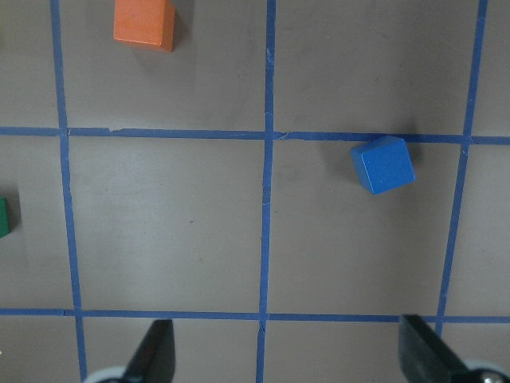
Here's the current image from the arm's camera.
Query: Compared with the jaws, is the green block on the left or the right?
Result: left
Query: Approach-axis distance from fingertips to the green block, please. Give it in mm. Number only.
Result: 298
